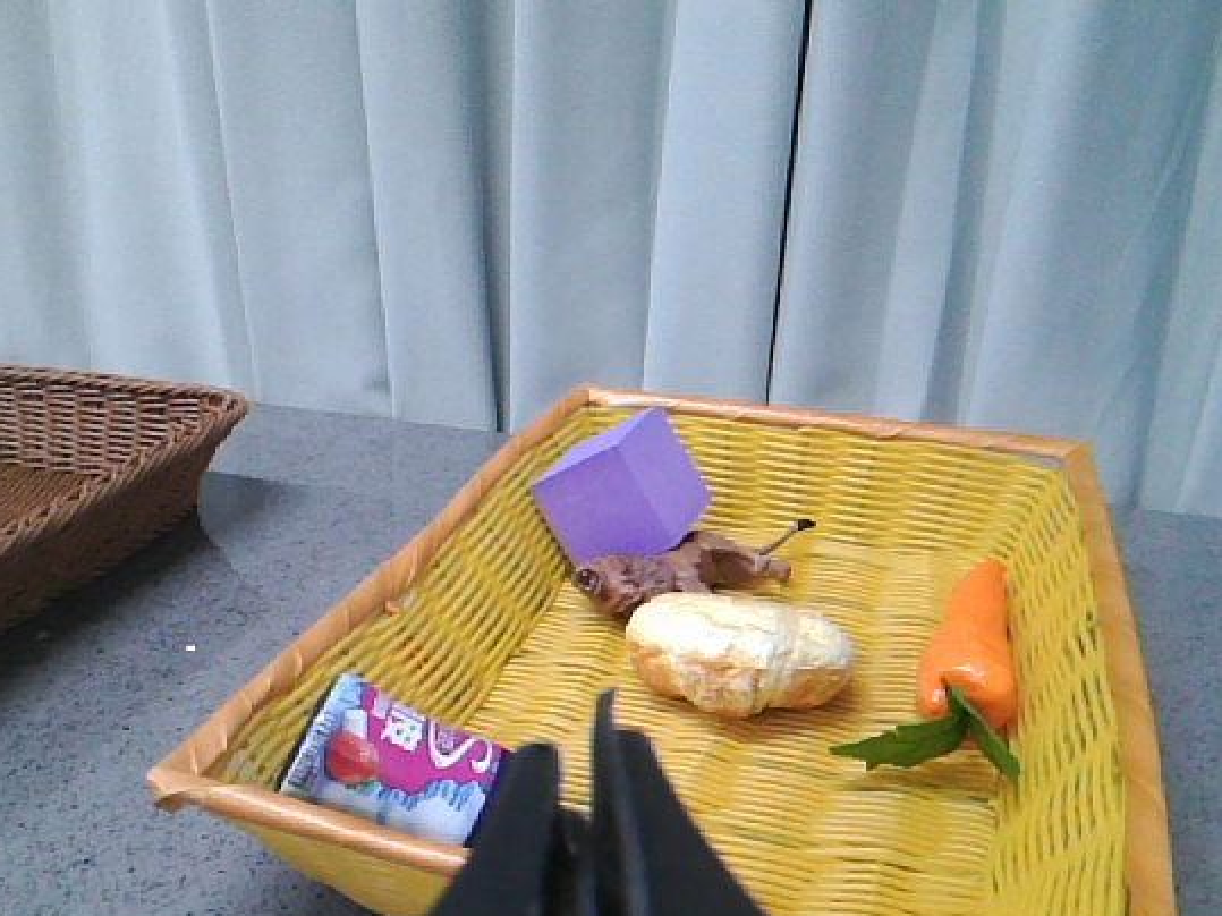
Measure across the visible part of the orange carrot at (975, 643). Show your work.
True span ≈ 3.3 cm
Edge pixels: (928, 643), (1010, 643)
Span in the image = 1010 - 928 = 82 px
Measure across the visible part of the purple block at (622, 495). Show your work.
True span ≈ 8.1 cm
Edge pixels: (554, 530), (691, 461)
Span in the image = √((691 - 554)² + (530 - 461)²) = 153 px
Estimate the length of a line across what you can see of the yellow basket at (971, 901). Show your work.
True span ≈ 29.9 cm
Edge pixels: (282, 654), (1156, 756)
Span in the image = √((1156 - 282)² + (756 - 654)²) = 880 px
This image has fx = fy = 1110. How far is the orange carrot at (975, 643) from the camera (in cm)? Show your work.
Depth = focal length · true span / span in the image = 1110 · 3.3 / 82 = 44.7 cm
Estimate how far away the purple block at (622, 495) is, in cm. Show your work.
Depth = focal length · true span / span in the image = 1110 · 8.1 / 153 = 58.8 cm
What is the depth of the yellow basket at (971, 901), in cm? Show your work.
Depth = focal length · true span / span in the image = 1110 · 29.9 / 880 = 37.7 cm
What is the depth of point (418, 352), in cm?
81.8
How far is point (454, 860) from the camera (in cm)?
30.8
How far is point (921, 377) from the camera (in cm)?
72.7
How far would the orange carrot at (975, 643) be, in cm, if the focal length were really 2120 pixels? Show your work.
Depth = focal length · true span / span in the image = 2120 · 3.3 / 82 = 85.3 cm
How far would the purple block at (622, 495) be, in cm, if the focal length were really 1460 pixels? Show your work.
Depth = focal length · true span / span in the image = 1460 · 8.1 / 153 = 77.3 cm
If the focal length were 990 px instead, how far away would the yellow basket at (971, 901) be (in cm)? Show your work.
Depth = focal length · true span / span in the image = 990 · 29.9 / 880 = 33.6 cm
